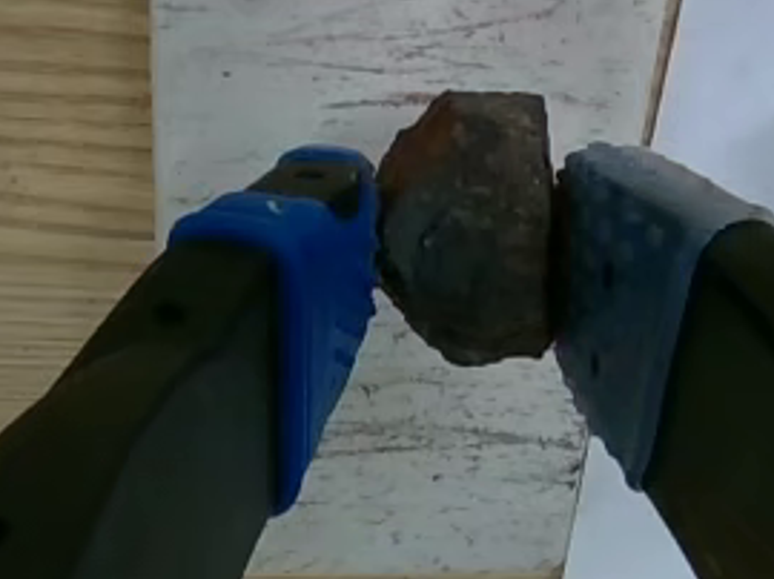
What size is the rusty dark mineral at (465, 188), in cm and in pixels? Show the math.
Physical size ≈ 3.3 cm
Edge pixels: (465, 93), (465, 365)
Size in the image = 365 - 93 = 272 px
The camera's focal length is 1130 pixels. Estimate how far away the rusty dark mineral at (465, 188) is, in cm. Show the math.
Depth = focal length × physical size / size in the image = 1130 × 3.3 / 272 = 13.7 cm
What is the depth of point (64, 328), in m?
0.16
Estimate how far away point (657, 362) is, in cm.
11.7
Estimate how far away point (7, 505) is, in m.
0.08
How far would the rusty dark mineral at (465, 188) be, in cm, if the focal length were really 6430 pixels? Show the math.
Depth = focal length × physical size / size in the image = 6430 × 3.3 / 272 = 78.0 cm
